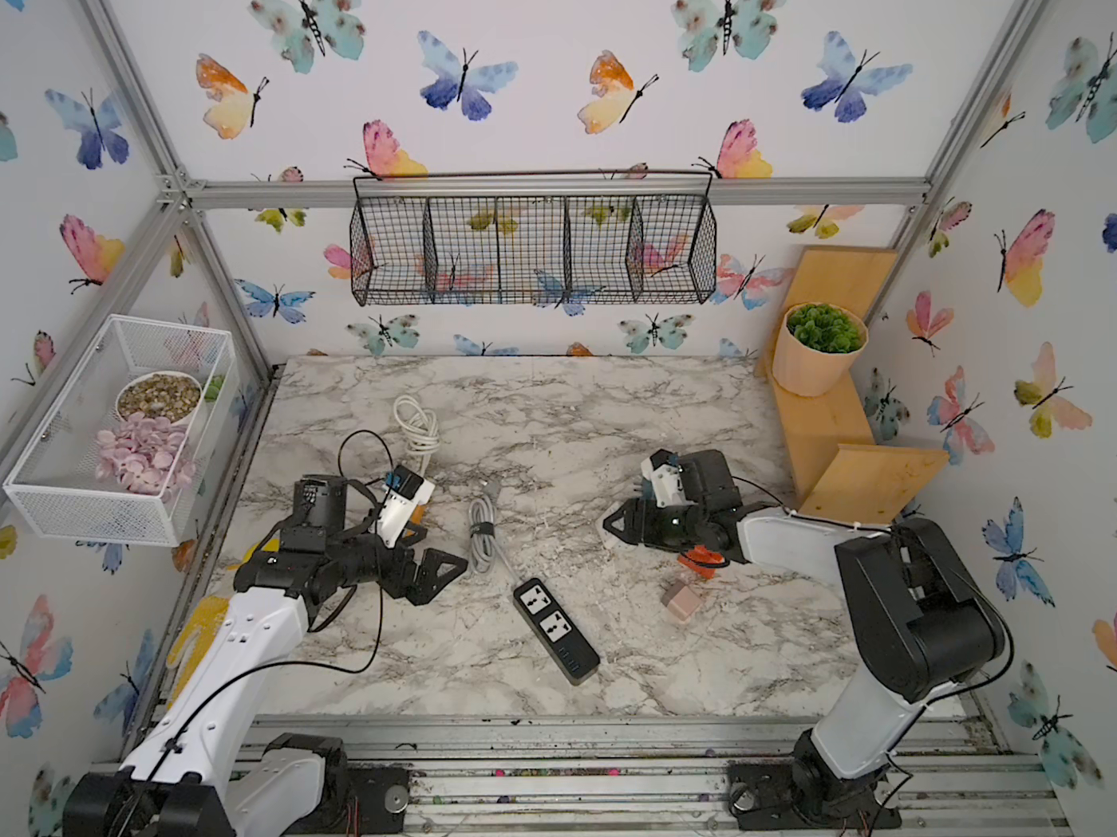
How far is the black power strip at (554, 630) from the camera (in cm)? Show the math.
Edges: (515, 584), (593, 677)
Actual size ≈ 16.8 cm
Apparent size = √((593 - 515)² + (677 - 584)²) = 121 px
Focal length ≈ 600 px
Depth = focal length · actual size / apparent size = 600 · 16.8 / 121 = 83.3 cm
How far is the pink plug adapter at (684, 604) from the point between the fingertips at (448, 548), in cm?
36.9
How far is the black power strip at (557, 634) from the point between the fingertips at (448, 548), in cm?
20.9
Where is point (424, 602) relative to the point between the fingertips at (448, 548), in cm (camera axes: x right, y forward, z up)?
-1.7, -9.3, -4.4
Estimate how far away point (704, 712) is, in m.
0.823
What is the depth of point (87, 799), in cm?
39.2
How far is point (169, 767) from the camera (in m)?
0.414
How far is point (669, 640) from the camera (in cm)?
88.4
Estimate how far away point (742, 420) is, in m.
1.153
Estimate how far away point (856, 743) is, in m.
0.599
